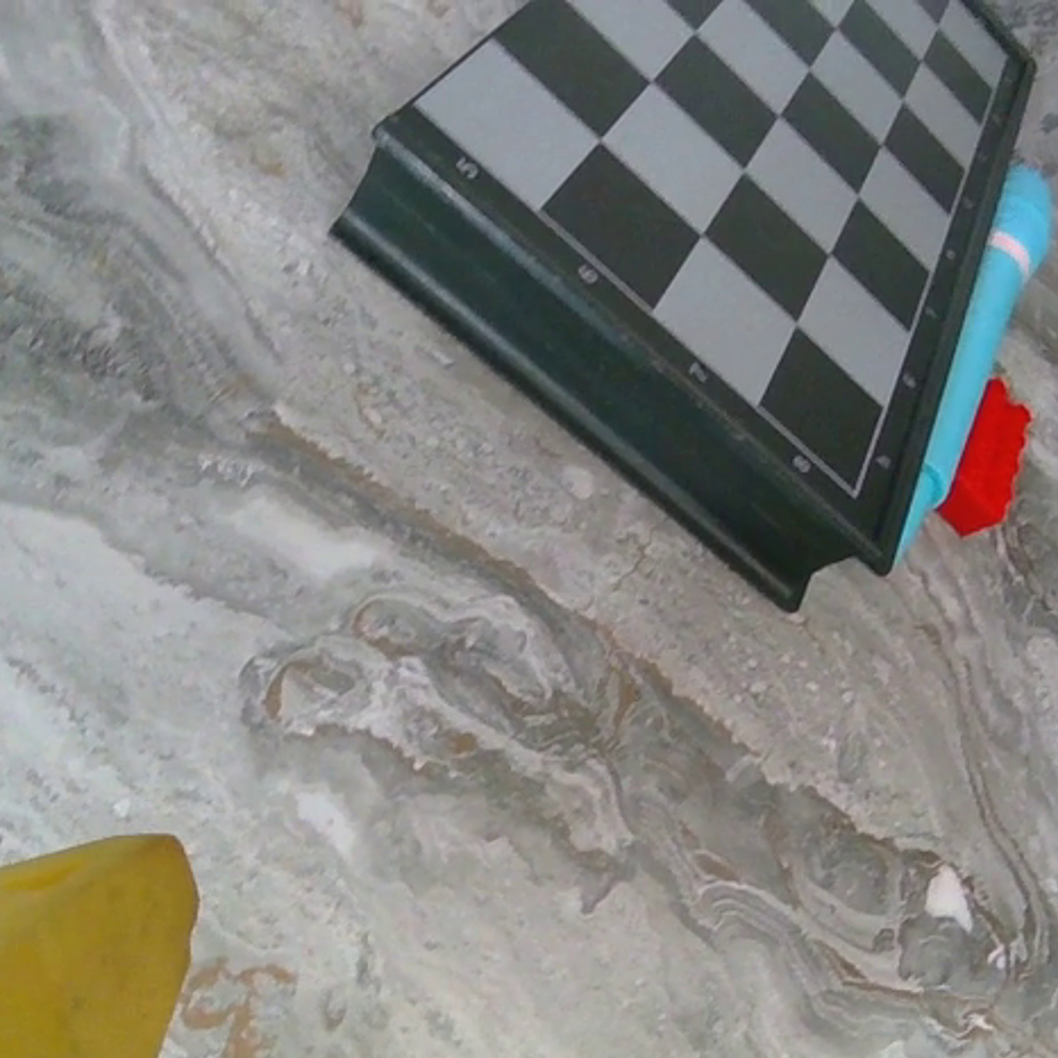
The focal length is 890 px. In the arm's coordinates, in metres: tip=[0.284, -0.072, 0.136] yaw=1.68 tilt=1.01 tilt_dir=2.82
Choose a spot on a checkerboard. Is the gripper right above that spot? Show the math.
Checkerboard: at (754, 180)
Where the gripper would land: (313, 918)
Gap right in the picture ≈ 0.096 m
Gap up in the picture ≈ 0.221 m
Picture right, in the arm's axes = (cos(yaw), sin(yaw)) = (cos(1.68), sin(1.68)) = (-0.109, 0.994)
Picture up, in the arm's axes = (-sin(yaw), cos(yaw)) = (-0.994, -0.109)
Move = gap right × picture right + gap up × picture up = 0.096 × (-0.109, 0.994) + 0.221 × (-0.994, -0.109) = (-0.230, 0.071) m
New position = tip + move = (0.284, -0.072) + (-0.230, 0.071) = (0.054, -0.001) m
Distance to move = √((-0.230)² + 0.071²) = 0.241 m
Lined up (within 0.02 m)? 0.241 ≥ 0.02, so no
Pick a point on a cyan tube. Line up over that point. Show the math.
Cyan tube: at (1022, 232)
Where the gripper would land: (313, 918)
Gap right in the picture ≈ 0.247 m
Gap up in the picture ≈ 0.276 m
Picture right, in the arm's axes = (cos(yaw), sin(yaw)) = (cos(1.68), sin(1.68)) = (-0.109, 0.994)
Picture up, in the arm's axes = (-sin(yaw), cos(yaw)) = (-0.994, -0.109)
Move = gap right × picture right + gap up × picture up = 0.247 × (-0.109, 0.994) + 0.276 × (-0.994, -0.109) = (-0.301, 0.215) m
New position = tip + move = (0.284, -0.072) + (-0.301, 0.215) = (-0.017, 0.143) m
Distance to move = √((-0.301)² + 0.215²) = 0.370 m
Lined up already (within 0.02 m)? 0.370 ≥ 0.02, so no
